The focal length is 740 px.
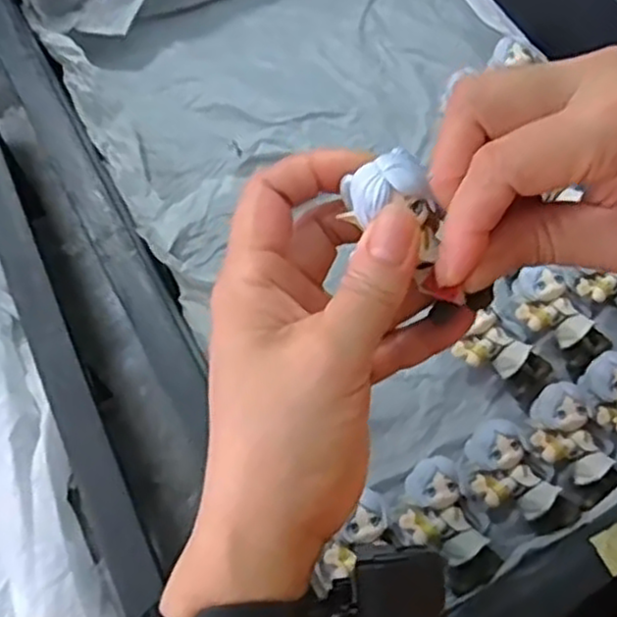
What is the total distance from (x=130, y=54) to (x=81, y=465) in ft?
0.997

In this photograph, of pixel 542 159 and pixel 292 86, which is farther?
pixel 292 86

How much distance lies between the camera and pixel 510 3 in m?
0.484

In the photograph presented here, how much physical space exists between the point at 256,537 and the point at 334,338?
60 millimetres

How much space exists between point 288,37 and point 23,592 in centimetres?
37.0

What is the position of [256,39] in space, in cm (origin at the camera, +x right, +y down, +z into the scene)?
(-3.3, -17.8, 50.6)

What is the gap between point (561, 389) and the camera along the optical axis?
0.366 metres

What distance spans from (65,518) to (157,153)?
0.237 m

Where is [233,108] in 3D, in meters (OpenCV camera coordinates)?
(-0.044, -0.124, 0.473)

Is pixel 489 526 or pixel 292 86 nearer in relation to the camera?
pixel 489 526

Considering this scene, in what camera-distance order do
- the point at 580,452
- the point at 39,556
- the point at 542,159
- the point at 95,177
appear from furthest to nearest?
1. the point at 95,177
2. the point at 580,452
3. the point at 39,556
4. the point at 542,159

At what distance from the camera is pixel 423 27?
0.503 meters

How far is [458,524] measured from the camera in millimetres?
341

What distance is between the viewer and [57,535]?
1.010 ft

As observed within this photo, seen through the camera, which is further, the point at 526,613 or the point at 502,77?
the point at 526,613

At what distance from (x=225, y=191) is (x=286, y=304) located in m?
0.233

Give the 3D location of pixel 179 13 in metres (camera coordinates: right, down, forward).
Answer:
(-0.084, -0.196, 0.513)

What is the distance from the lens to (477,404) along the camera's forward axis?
0.389 metres

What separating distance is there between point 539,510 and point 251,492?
0.194 metres

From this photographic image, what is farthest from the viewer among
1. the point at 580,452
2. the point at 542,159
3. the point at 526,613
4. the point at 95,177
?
the point at 95,177

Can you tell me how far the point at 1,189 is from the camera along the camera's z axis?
1.178 feet

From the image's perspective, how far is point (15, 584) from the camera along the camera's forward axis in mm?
308

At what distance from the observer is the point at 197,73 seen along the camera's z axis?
0.488 m
